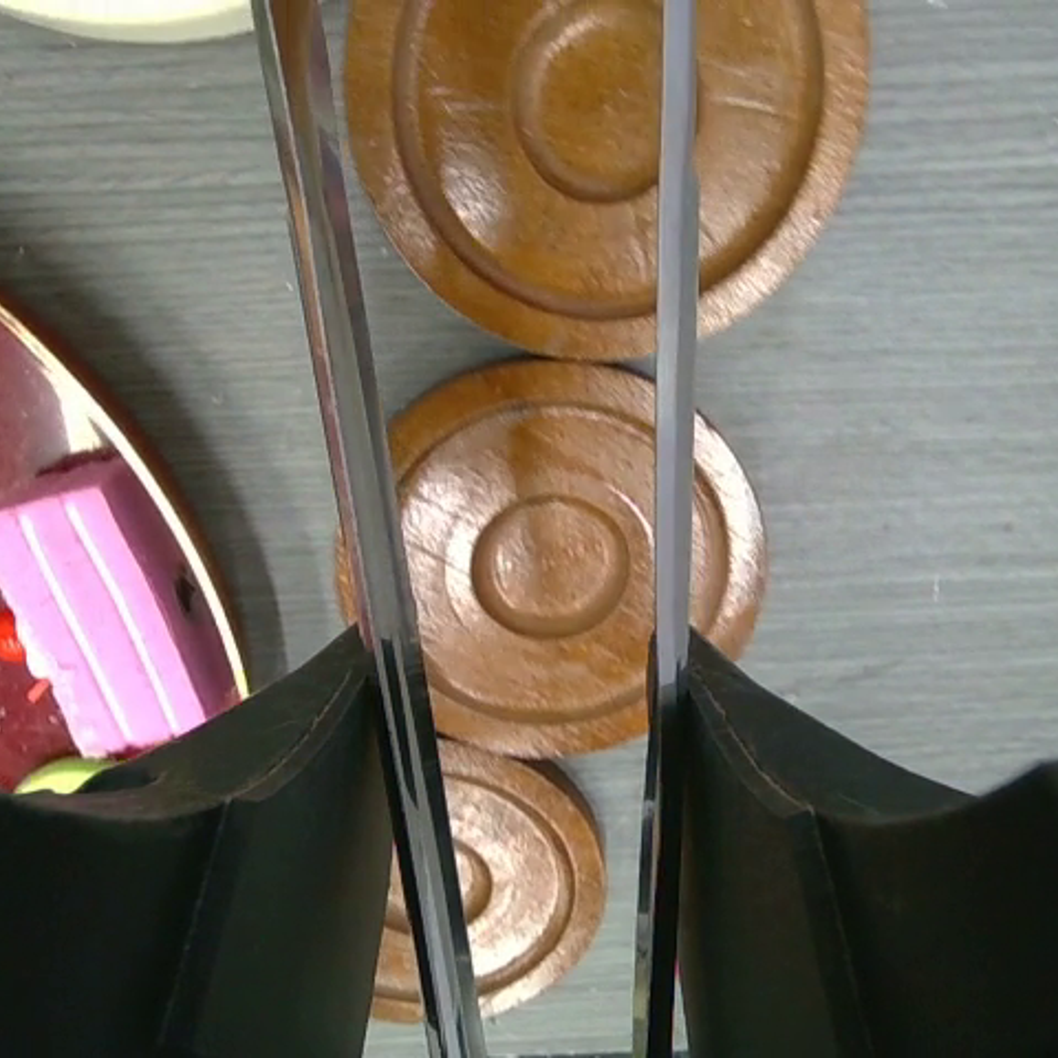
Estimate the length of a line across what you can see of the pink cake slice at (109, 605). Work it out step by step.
Actual size ≈ 4.1 cm
Endpoints: (23, 643), (181, 574)
Size in the image = √((181 − 23)² + (643 − 574)²) = 172 px
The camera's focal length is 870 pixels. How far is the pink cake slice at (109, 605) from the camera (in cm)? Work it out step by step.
Distance = focal length × actual size ÷ size in the image = 870 × 4.1 ÷ 172 = 20.7 cm
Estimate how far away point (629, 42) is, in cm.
17.9
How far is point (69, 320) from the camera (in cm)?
20.2
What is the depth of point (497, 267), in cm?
19.2
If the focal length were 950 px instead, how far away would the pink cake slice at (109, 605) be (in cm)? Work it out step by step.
Distance = focal length × actual size ÷ size in the image = 950 × 4.1 ÷ 172 = 22.6 cm
